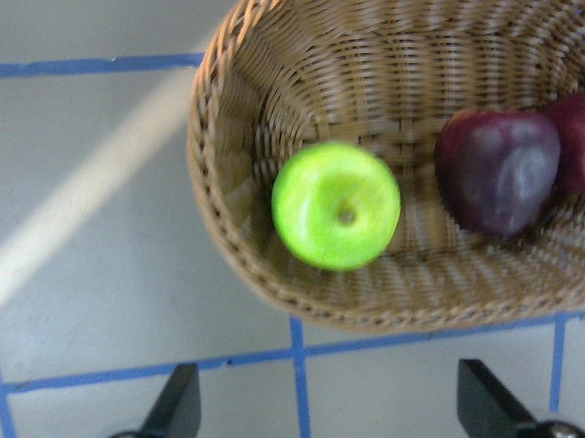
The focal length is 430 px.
(1) closer one? point column 321, row 78 / point column 235, row 86
Solution: Point column 235, row 86
(2) closer one? point column 333, row 390 / point column 152, row 419
Solution: Point column 152, row 419
(3) closer one? point column 189, row 351 / point column 334, row 289
Solution: Point column 334, row 289
(4) What's the depth to point column 420, row 258 in centimetres? No need to be exact.
Solution: Approx. 34 cm
(5) Q: distance between point column 235, row 86 and point column 189, row 351 in centimetres? No need to be exact.
Solution: Approx. 21 cm
(6) How far off is point column 152, row 419 from point column 334, row 289 in centimetres? No need to be exact.
Solution: Approx. 20 cm
